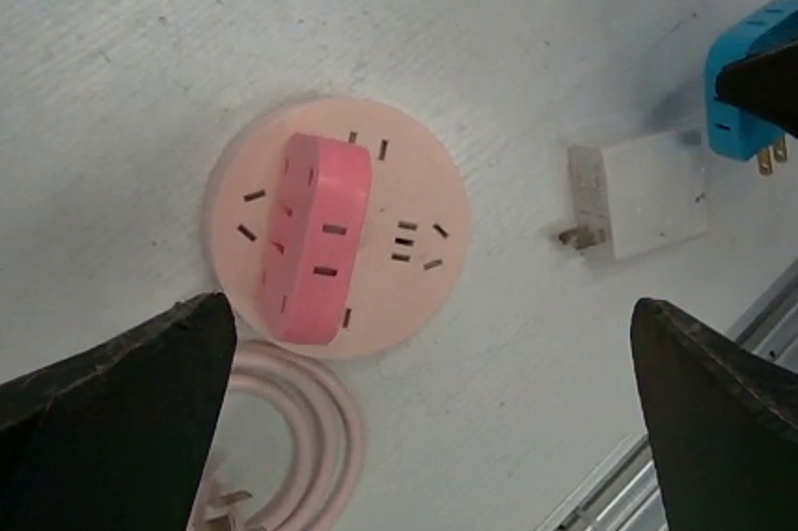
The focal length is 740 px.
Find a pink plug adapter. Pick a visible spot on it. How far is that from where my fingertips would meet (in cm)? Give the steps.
Where the fingertips would meet: at (429, 314), depth ~ 14.9 cm
Pink plug adapter: at (317, 215), depth ~ 21.3 cm
Forward = object depth - fingertip depth = 21.3 - 14.9 = 6.4 cm
Right of the fingertips ~ -3.5 cm
Down from the fingertips ~ -2.2 cm
Straight-line distance = sqrt(forward**2 + right**2 + down**2) = sqrt(6.4**2 + (-3.5)**2 + (-2.2)**2) = 7.6 cm
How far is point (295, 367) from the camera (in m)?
0.298
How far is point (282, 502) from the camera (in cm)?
30.9
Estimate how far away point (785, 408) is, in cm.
8.7
